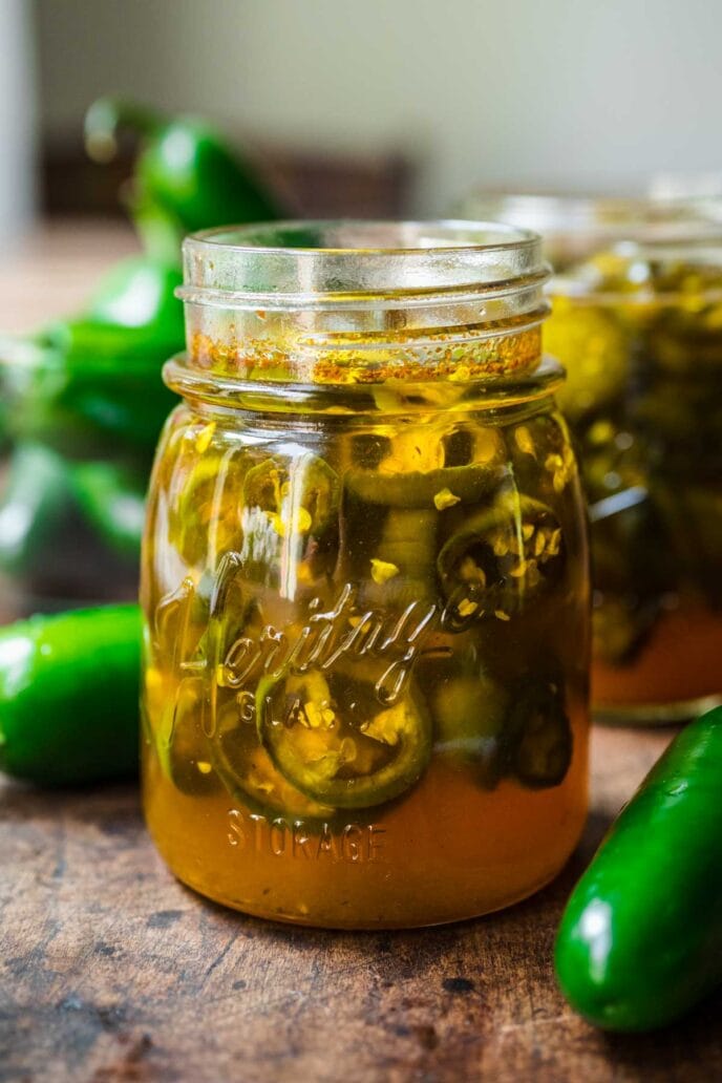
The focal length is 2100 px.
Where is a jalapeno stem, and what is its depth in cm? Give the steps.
Pixel: (112, 124)
Opposite edges: (84, 139), (153, 109)
Apparent span = sqrt((153 - 84)**2 + (139 - 109)**2) = 75 px
Actual span ~ 2.1 cm
Depth = focal length * actual span / apparent span = 2100 * 2.1 / 75 = 58.8 cm
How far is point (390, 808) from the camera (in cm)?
35.3
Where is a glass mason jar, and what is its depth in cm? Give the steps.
Pixel: (364, 580)
Opposite edges: (364, 224), (369, 927)
Apparent span = sqrt((369 - 364)**2 + (927 - 224)**2) = 703 px
Actual span ~ 11.9 cm
Depth = focal length * actual span / apparent span = 2100 * 11.9 / 703 = 35.5 cm
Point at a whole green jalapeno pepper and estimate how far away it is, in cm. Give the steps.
Pixel: (181, 167)
Opposite edges: (88, 110), (270, 218)
Apparent span = sqrt((270 - 88)**2 + (218 - 110)**2) = 212 px
Actual span ~ 5.7 cm
Depth = focal length * actual span / apparent span = 2100 * 5.7 / 212 = 56.5 cm
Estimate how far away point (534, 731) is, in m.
0.363
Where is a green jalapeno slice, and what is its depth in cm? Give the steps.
Pixel: (343, 738)
Opposite edges: (256, 707), (425, 766)
Apparent span = sqrt((425 - 256)**2 + (766 - 707)**2) = 179 px
Actual span ~ 3.0 cm
Depth = focal length * actual span / apparent span = 2100 * 3.0 / 179 = 35.2 cm
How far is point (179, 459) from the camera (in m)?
0.374
